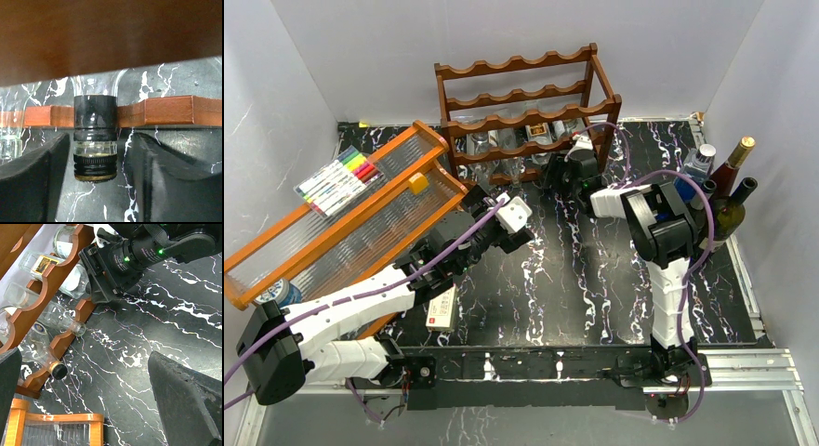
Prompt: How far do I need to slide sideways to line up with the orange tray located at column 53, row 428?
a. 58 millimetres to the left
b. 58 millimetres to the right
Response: a

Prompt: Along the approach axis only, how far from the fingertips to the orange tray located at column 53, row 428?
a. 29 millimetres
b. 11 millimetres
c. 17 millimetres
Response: a

